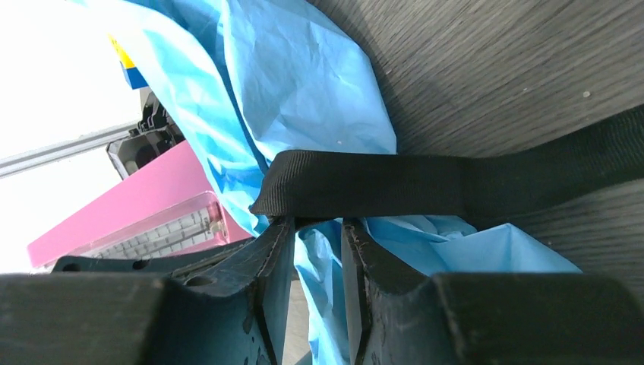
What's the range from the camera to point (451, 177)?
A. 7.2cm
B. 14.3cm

B.

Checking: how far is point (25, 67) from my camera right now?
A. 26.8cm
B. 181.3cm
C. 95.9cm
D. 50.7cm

D.

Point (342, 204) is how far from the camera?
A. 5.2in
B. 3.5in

A.

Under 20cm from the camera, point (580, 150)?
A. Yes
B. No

A.

